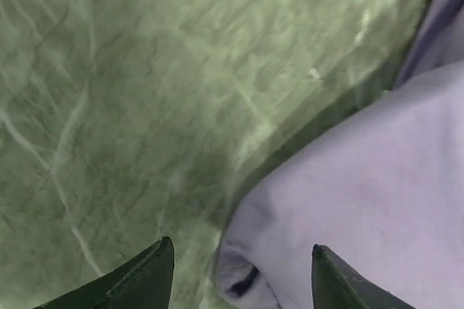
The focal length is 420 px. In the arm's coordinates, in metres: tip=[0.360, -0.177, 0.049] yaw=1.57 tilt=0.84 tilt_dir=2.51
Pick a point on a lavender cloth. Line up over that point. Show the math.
Lavender cloth: at (438, 189)
Spot straight below the gripper: (197, 227)
Offset right in the picture ≈ 0.119 m
Offset up in the picture ≈ 0.010 m
Picture right, in the arm's axes = (cos(yaw), sin(yaw)) = (cos(1.57), sin(1.57)) = (0.001, 1.000)
Picture up, in the arm's axes = (-sin(yaw), cos(yaw)) = (-1.000, 0.001)
Move = offset right * picture right + offset up * picture up = 0.119 * (0.001, 1.000) + 0.010 * (-1.000, 0.001) = (-0.010, 0.119) m
New position = tip + move = (0.360, -0.177) + (-0.010, 0.119) = (0.350, -0.058) m
Length of the move = sqrt((-0.010)^2 + 0.119^2) = 0.119 m
Lined up before moving (within 0.02 m)? 0.119 >= 0.02, so no
